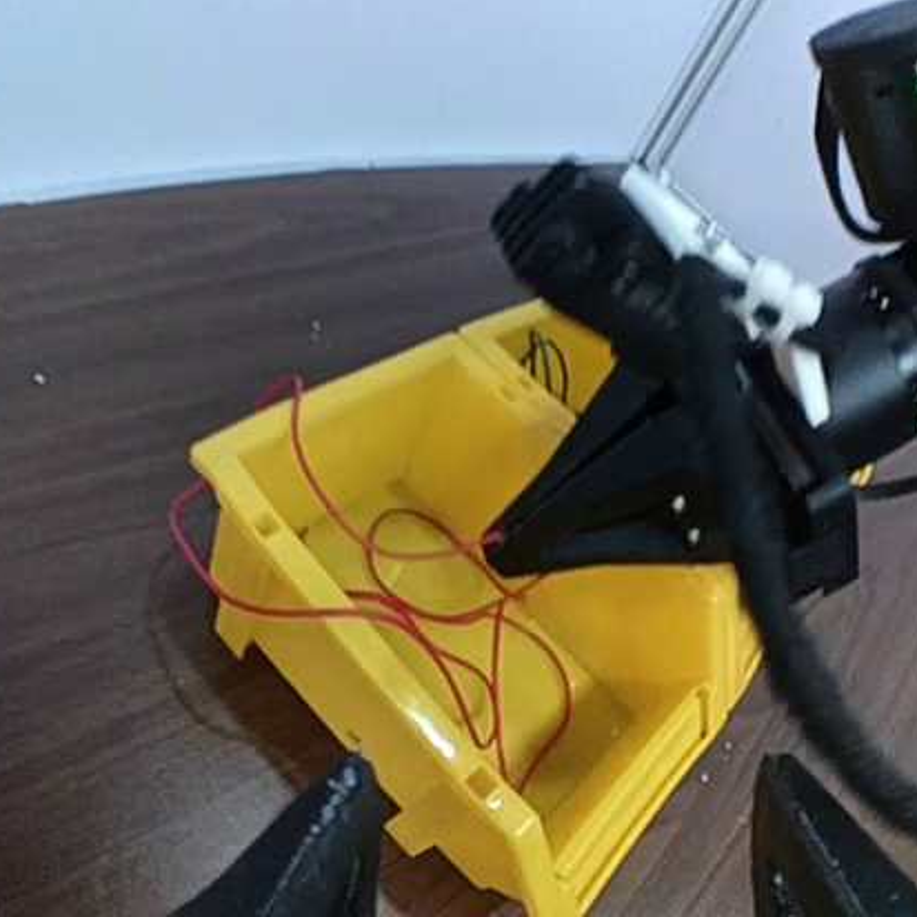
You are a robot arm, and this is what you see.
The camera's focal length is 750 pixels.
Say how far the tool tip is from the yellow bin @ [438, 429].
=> That's about 212 millimeters.
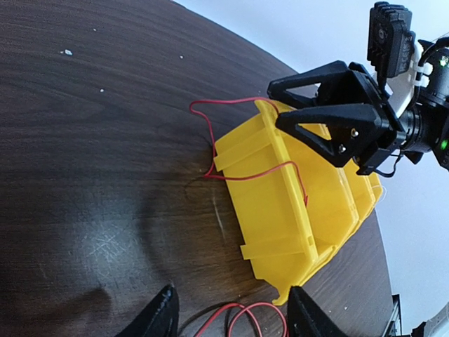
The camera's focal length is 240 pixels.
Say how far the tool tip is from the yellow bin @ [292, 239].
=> That's about 102 millimeters.
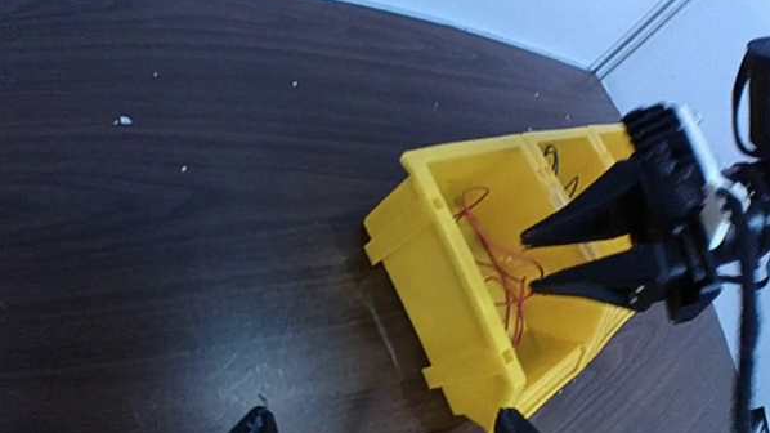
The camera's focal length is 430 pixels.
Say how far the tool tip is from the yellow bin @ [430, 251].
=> That's about 154 millimeters.
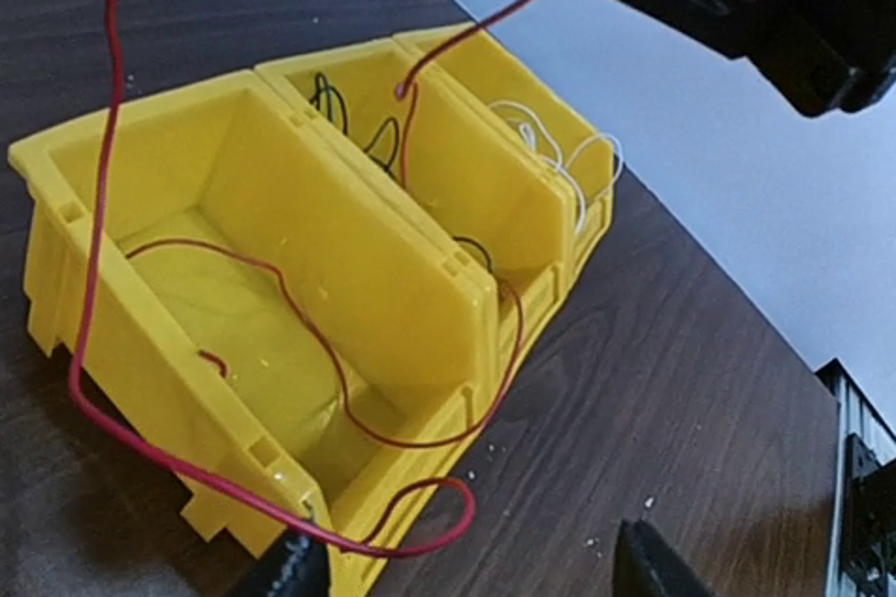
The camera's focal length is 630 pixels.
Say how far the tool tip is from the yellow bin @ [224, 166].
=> That's about 223 millimeters.
